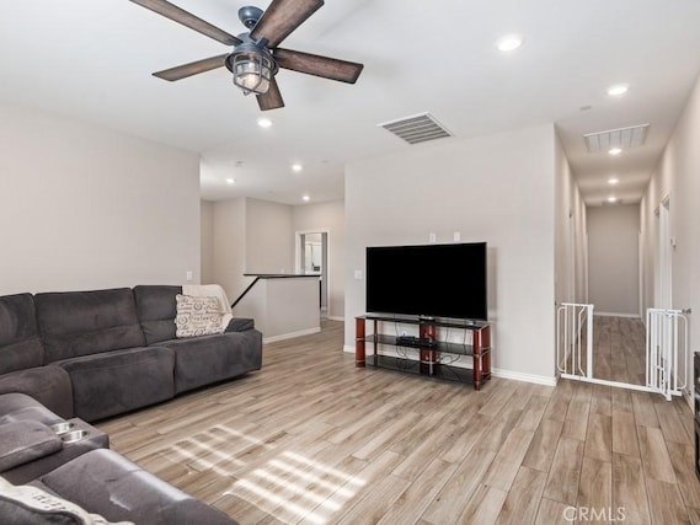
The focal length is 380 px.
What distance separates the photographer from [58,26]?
7.57 feet

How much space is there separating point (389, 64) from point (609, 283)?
9137 millimetres

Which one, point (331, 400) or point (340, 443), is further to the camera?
point (331, 400)

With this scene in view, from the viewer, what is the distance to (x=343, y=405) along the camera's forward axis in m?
3.40

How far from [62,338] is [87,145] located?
6.68 feet

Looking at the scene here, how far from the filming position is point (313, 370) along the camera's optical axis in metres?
4.48

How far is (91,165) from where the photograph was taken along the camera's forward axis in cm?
389

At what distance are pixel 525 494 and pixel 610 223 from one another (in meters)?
9.48

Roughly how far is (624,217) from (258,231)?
8.76m

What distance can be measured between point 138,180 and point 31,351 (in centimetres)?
216

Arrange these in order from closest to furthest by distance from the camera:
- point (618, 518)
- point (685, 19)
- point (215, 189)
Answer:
point (618, 518)
point (685, 19)
point (215, 189)

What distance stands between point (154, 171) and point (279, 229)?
15.1 feet

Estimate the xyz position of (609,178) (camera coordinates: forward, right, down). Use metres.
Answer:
(6.66, 4.45, -1.44)

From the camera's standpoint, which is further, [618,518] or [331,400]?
[331,400]

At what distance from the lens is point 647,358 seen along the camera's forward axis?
3.89m

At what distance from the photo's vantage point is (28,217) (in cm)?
345

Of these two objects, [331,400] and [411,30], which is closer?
[411,30]

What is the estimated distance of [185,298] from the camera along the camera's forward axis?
161 inches

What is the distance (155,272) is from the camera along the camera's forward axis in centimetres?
445

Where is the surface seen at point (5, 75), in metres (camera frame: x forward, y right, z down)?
(2.88, -2.75, -1.49)

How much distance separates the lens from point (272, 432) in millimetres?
2817

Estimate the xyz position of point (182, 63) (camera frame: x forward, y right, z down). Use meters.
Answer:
(2.78, -1.26, -1.50)

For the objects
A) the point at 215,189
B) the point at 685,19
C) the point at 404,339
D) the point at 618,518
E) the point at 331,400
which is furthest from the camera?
the point at 215,189
